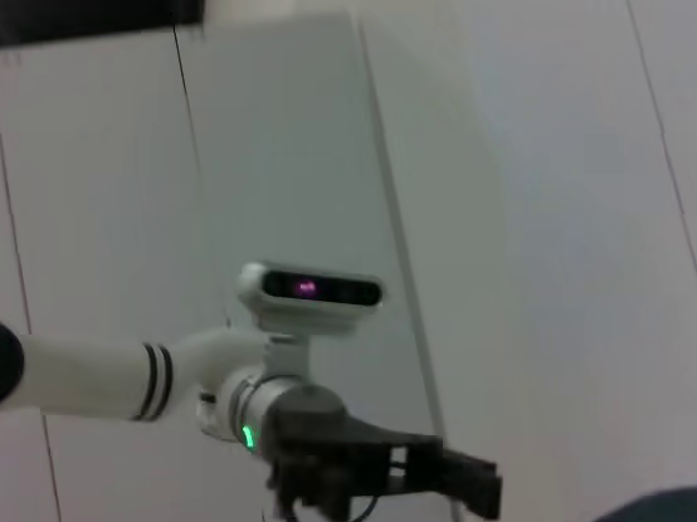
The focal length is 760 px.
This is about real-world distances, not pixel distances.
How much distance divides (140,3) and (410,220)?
248.7 cm

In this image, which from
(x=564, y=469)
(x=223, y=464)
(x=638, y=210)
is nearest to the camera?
(x=638, y=210)

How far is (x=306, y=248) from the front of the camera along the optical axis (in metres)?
1.54

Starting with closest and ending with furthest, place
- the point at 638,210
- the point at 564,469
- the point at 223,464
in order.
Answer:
the point at 638,210 → the point at 564,469 → the point at 223,464

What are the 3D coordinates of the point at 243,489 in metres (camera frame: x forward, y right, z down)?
(1.465, -0.202, 0.441)

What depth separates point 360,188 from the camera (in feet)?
5.14

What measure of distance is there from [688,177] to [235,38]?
1.09m

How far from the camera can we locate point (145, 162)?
153.4 centimetres

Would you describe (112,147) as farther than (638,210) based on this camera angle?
Yes

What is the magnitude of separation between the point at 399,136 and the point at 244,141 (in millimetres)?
324

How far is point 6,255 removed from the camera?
1477mm

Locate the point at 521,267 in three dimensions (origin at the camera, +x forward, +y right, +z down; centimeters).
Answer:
(108.4, 24.6, 0.9)

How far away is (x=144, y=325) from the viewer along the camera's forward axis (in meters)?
1.49

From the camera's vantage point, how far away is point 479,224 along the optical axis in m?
1.20

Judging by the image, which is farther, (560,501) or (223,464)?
(223,464)

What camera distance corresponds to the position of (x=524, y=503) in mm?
1236

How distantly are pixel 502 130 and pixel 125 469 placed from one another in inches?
37.11

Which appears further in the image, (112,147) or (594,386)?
(112,147)

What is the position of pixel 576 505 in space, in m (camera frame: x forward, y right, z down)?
(1.066, 0.319, 0.342)

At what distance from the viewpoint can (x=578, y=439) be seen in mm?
1027

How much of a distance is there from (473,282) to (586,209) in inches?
15.12

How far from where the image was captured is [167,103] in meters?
1.55

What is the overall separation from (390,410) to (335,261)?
32.1cm
